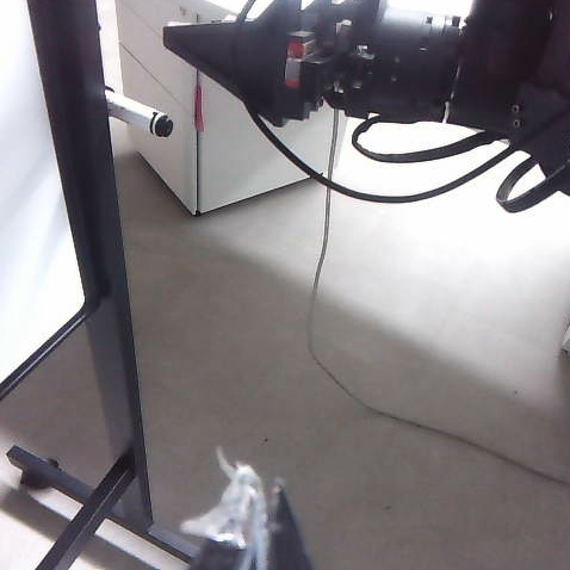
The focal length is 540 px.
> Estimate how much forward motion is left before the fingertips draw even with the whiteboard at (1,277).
About 26 cm
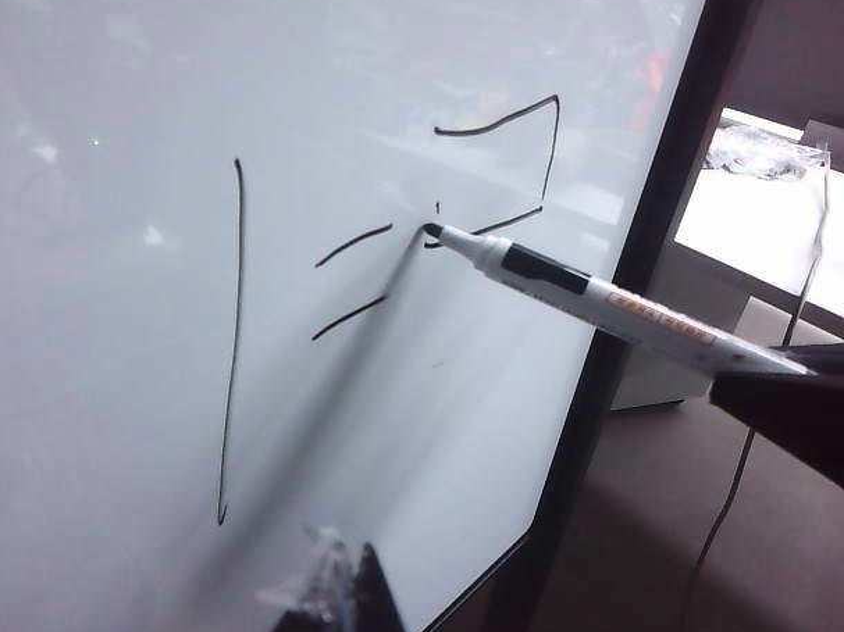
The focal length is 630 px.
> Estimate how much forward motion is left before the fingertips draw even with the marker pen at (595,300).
About 12 cm
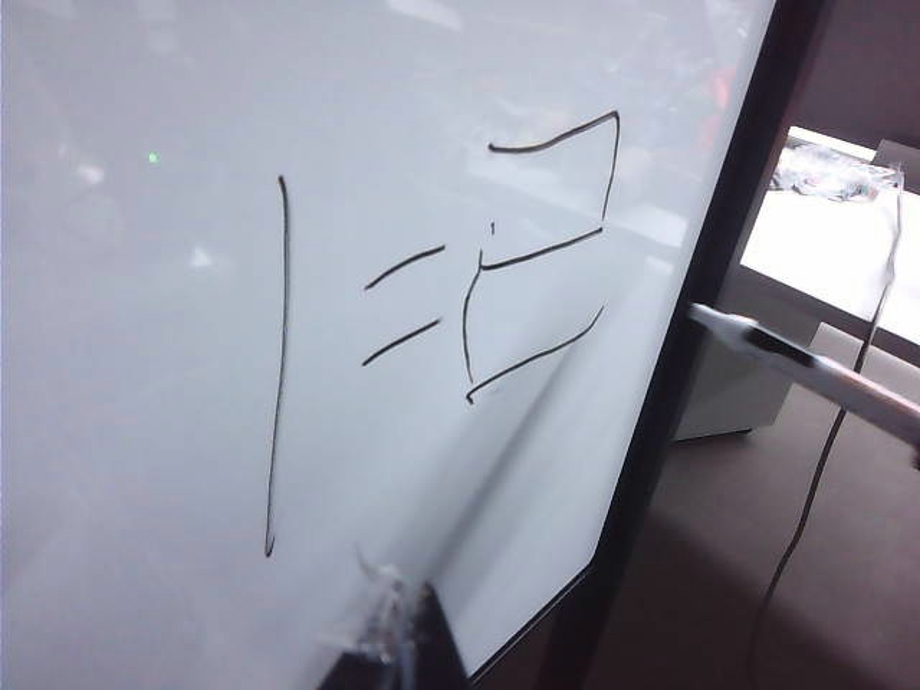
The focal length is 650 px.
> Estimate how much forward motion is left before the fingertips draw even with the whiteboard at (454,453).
About 16 cm
